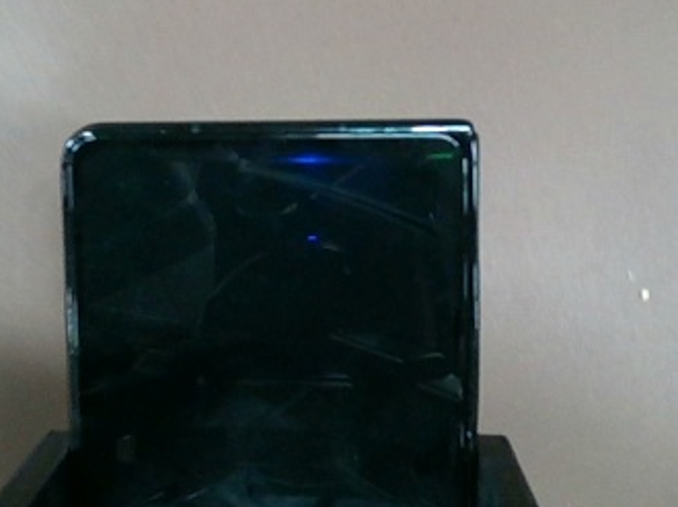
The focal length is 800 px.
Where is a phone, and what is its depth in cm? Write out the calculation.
Location: (272, 280)
Edge pixels: (72, 384), (475, 384)
Apparent size = 475 - 72 = 403 px
Physical size: about 6.7 cm
Distance from the camera = focal length * physical size / apparent size = 800 * 6.7 / 403 = 13.3 cm
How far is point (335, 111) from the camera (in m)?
0.216
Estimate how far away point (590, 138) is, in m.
0.253
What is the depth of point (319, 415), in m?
0.131
